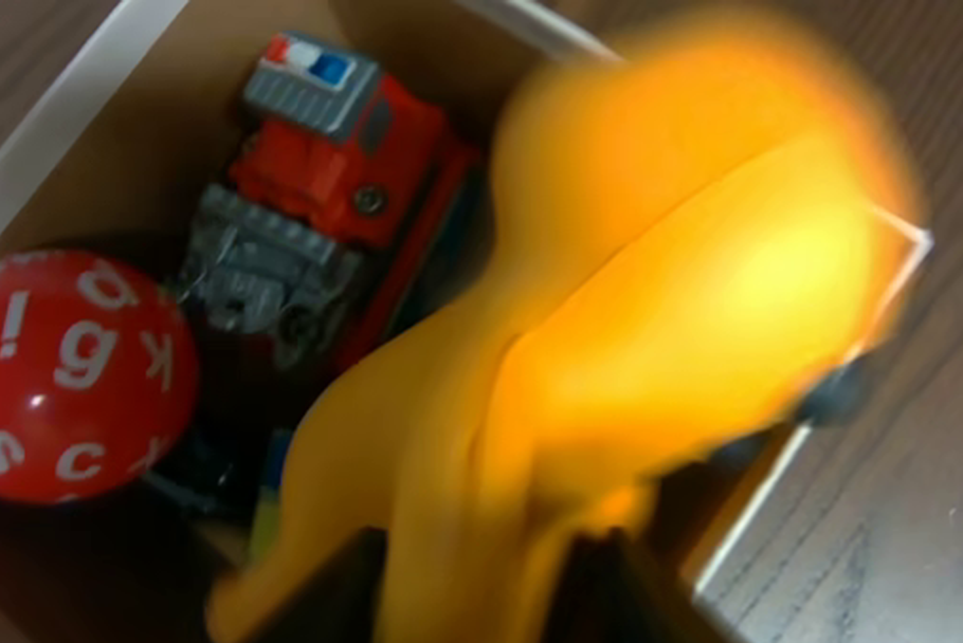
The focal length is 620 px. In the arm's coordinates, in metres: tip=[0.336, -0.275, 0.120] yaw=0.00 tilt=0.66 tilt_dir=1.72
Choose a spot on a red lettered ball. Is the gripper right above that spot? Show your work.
Red lettered ball: pixel (48, 363)
Where the gripper would land: (477, 560)
Offset right in the image ≈ -0.098 m
Offset up in the image ≈ 0.035 m
Image right, in the arm's axes = (cos(yaw), sin(yaw)) = (cos(0.00), sin(0.00)) = (1.000, 0.000)
Image up, in the arm's axes = (-sin(yaw), cos(yaw)) = (0.000, 1.000)
Move = offset right × image right + offset up × image up = -0.098 × (1.000, 0.000) + 0.035 × (0.000, 1.000) = (-0.098, 0.035) m
Goal = tip + move = (0.336, -0.275) + (-0.098, 0.035) = (0.238, -0.240) m
Distance to move = √((-0.098)² + 0.035²) = 0.104 m
Lined up (within 0.02 m)? 0.104 ≥ 0.02, so no
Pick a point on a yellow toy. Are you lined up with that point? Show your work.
Yellow toy: pixel (700, 167)
Where the gripper would land: (477, 560)
Offset right in the image ≈ 0.032 m
Offset up in the image ≈ 0.056 m
Image right, in the arm's axes = (cos(yaw), sin(yaw)) = (cos(0.00), sin(0.00)) = (1.000, 0.000)
Image up, in the arm's axes = (-sin(yaw), cos(yaw)) = (0.000, 1.000)
Move = offset right × image right + offset up × image up = 0.032 × (1.000, 0.000) + 0.056 × (0.000, 1.000) = (0.032, 0.056) m
Goal = tip + move = (0.336, -0.275) + (0.032, 0.056) = (0.368, -0.219) m
Distance to move = √(0.032² + 0.056²) = 0.064 m
Lined up (within 0.02 m)? 0.064 ≥ 0.02, so no
